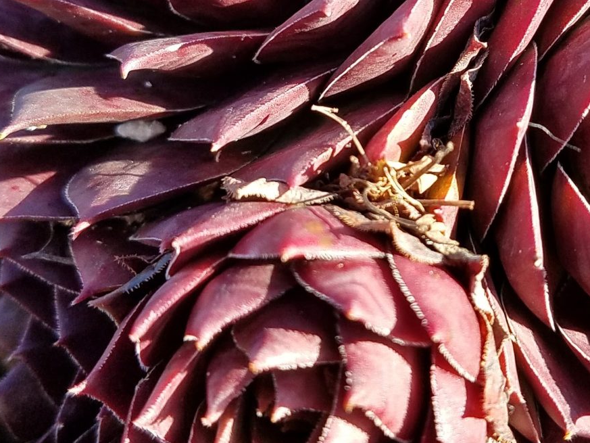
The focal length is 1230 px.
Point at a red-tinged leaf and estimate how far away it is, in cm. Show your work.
Location: (96, 101)
Edges: (13, 105), (205, 92)
Size in the image = sqrt((205 - 13)**2 + (105 - 92)**2) = 192 px
True size ~ 2.8 cm
Depth = focal length * true size / size in the image = 1230 * 2.8 / 192 = 17.9 cm
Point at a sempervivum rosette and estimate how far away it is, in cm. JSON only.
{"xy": [313, 412], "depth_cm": 16.2}
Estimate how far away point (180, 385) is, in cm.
16.0
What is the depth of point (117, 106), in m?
0.177
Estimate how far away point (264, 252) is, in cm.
15.5
